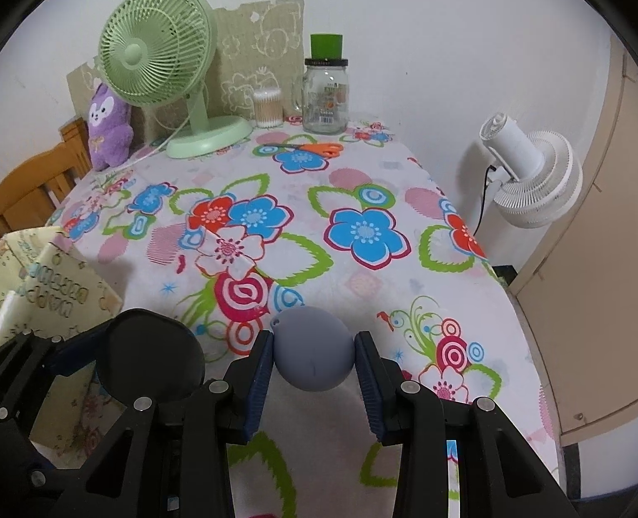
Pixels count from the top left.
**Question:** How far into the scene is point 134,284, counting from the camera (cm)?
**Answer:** Approximately 19.7 cm.

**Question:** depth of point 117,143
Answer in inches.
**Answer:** The depth is 14.7 in.

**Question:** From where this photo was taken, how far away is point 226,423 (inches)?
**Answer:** That's 2.5 in.

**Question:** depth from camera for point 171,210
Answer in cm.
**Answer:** I'd estimate 27.0 cm.

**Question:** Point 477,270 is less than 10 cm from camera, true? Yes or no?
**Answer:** no

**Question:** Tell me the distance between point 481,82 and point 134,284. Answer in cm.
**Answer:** Roughly 78.8 cm.

